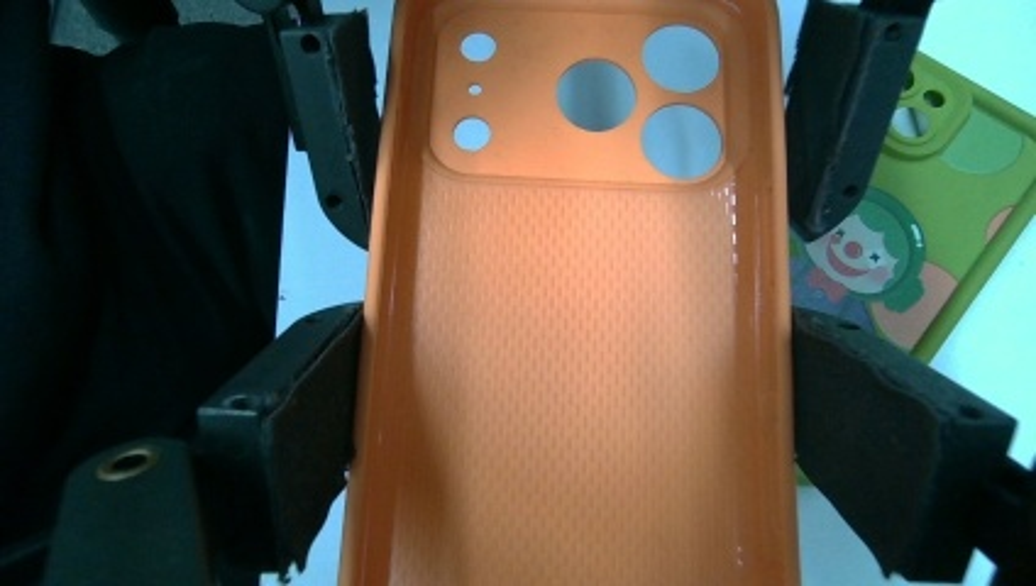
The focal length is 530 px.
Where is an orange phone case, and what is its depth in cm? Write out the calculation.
Location: (572, 408)
Opposite edges: (367, 293), (787, 293)
Span in pixels = 787 - 367 = 420 px
True span ≈ 6.6 cm
Depth = focal length * true span / span in pixels = 530 * 6.6 / 420 = 8.3 cm
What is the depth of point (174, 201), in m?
0.257
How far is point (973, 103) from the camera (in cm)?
18.2
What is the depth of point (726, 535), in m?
0.082
